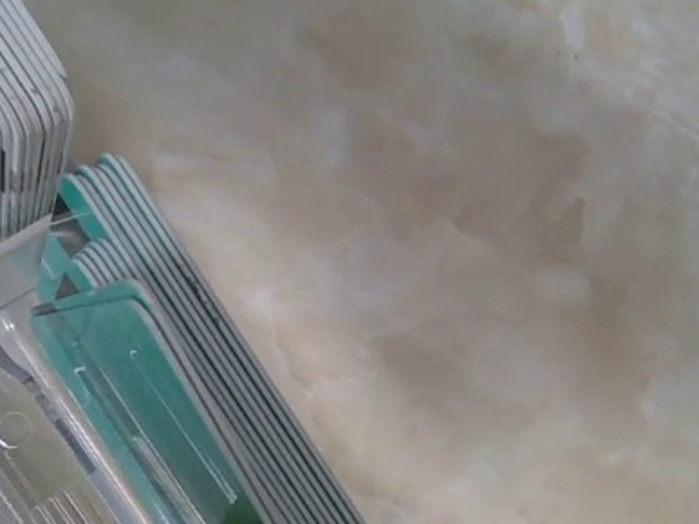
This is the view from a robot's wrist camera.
how far away is point (342, 454) from the camera in this shot
(in metres) Just the number. Answer: 0.196
how far away is the credit cards at pixel (266, 476) from the camera in this shot
(in metres) Just the number. Answer: 0.079
how far away is point (559, 244) from the camera in this shot
(in metres) Just the number. Answer: 0.212
how far away is point (372, 190) from the camera in this shot
(in metres) Just the number. Answer: 0.205
how far away is point (461, 131) from the camera in this shot
(in metres) Just the number. Answer: 0.211
